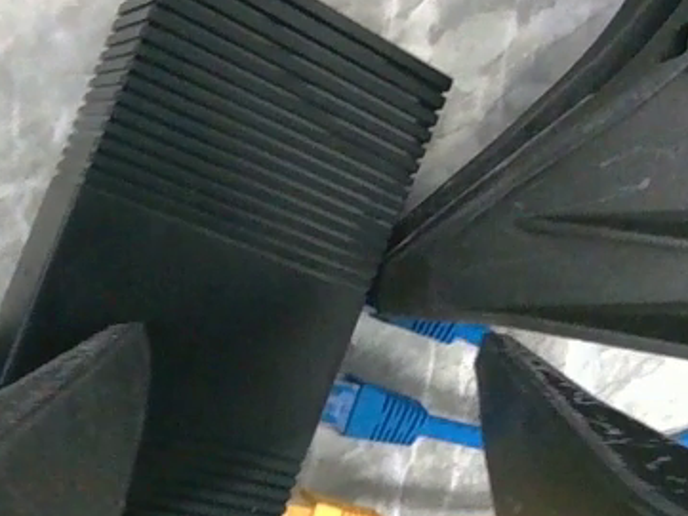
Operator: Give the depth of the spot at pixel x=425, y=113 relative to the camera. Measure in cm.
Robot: Maybe 17.2 centimeters.
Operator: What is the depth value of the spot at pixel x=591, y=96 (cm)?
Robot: Somewhere near 16.4 centimeters.
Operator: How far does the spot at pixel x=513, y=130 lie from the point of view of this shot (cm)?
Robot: About 18.6 centimeters.
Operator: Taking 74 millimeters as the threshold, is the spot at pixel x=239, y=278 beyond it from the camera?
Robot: yes
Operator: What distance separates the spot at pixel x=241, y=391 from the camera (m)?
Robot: Estimated at 0.163 meters.
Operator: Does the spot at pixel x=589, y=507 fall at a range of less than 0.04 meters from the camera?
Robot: no
